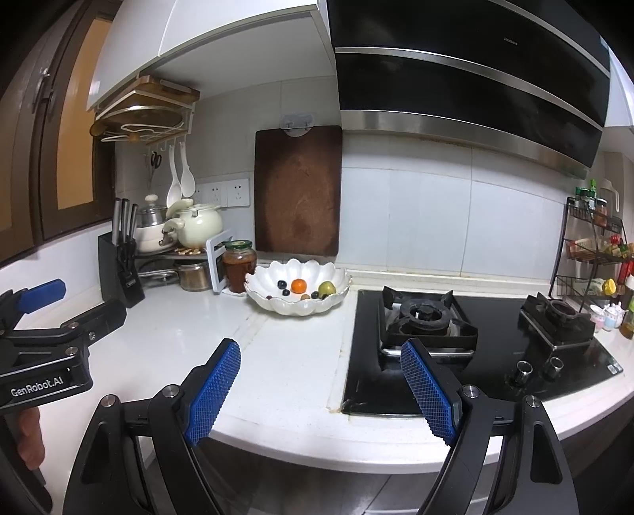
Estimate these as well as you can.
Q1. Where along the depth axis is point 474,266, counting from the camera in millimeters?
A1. 683 mm

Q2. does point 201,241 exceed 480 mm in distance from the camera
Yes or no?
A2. yes

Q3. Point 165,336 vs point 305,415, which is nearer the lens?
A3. point 305,415

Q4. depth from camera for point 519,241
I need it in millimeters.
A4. 616 mm

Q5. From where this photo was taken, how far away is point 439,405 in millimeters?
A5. 70 mm

